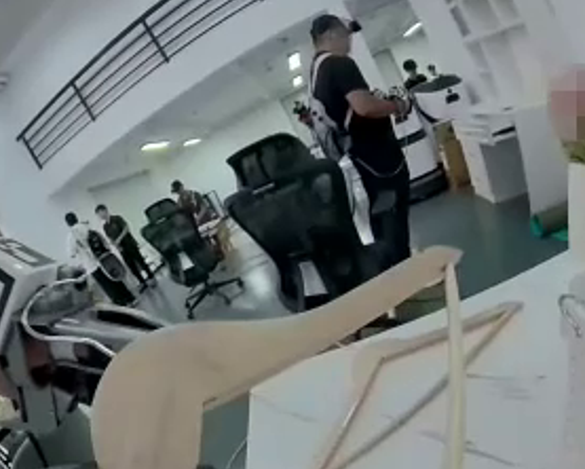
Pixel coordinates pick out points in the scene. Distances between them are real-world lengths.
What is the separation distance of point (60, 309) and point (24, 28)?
633.1cm

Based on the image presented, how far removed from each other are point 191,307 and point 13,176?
4.134m

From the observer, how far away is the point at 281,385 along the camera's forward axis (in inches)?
21.56

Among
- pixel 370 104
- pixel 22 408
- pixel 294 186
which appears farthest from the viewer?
pixel 370 104

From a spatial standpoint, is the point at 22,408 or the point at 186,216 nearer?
the point at 22,408

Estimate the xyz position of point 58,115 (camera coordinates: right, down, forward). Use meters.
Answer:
(-3.576, -2.227, 4.321)

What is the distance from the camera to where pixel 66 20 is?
12.677ft

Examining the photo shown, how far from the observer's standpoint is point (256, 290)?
302.7 centimetres

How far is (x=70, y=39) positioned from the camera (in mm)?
3961

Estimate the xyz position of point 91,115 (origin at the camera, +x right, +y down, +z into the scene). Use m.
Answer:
(-2.916, -2.062, 4.362)

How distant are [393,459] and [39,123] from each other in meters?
6.282

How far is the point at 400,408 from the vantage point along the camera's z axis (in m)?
0.423

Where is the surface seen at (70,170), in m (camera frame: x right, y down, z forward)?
(-3.559, -1.294, 4.574)

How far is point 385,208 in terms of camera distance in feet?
4.941

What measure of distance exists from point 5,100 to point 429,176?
21.600 feet

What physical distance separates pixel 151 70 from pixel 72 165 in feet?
6.763

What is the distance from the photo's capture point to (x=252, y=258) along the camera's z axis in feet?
13.033

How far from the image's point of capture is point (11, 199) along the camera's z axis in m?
3.903

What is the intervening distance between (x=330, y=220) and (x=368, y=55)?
3578 millimetres

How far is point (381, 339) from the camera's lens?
0.578 meters

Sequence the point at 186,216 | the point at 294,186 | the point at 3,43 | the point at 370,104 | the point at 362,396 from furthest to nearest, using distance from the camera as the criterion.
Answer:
1. the point at 3,43
2. the point at 186,216
3. the point at 370,104
4. the point at 294,186
5. the point at 362,396

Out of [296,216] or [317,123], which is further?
[317,123]

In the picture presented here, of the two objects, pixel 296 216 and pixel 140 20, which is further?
pixel 140 20
